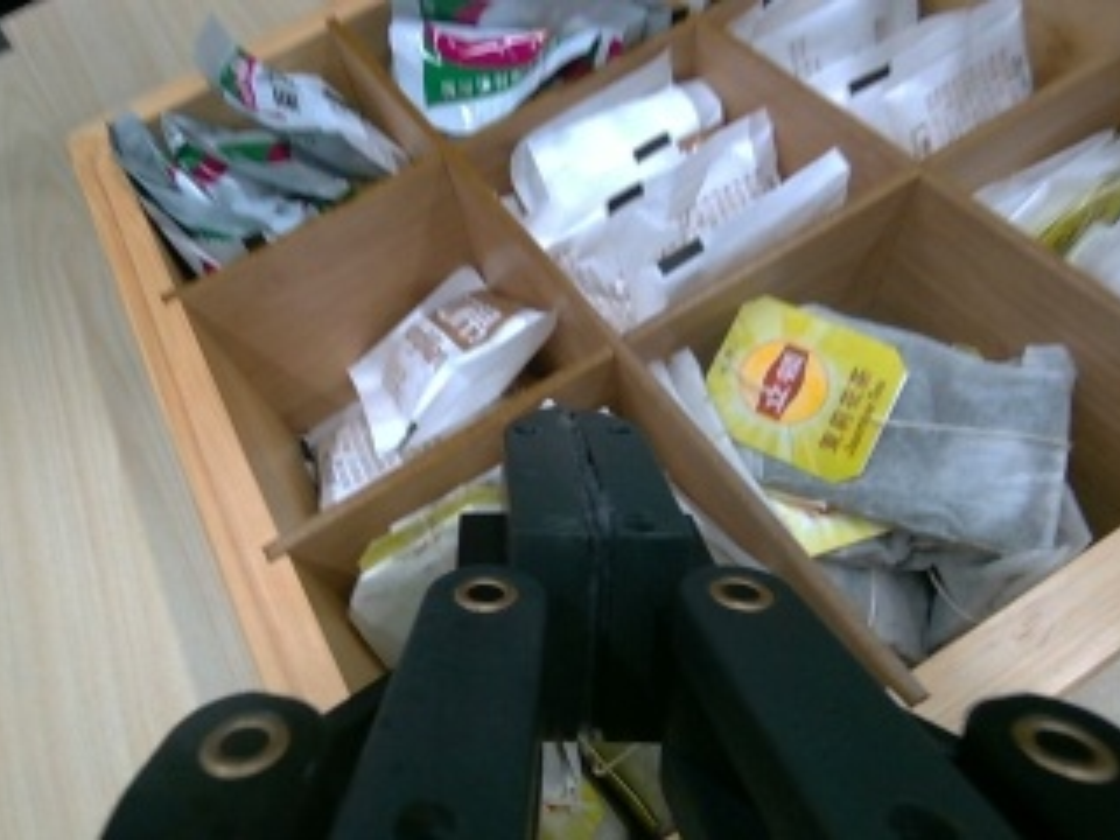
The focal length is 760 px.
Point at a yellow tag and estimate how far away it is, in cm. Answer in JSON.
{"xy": [806, 376], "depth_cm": 14.0}
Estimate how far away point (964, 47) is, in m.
0.177
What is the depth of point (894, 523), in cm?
13.3
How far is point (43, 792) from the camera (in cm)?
19.1
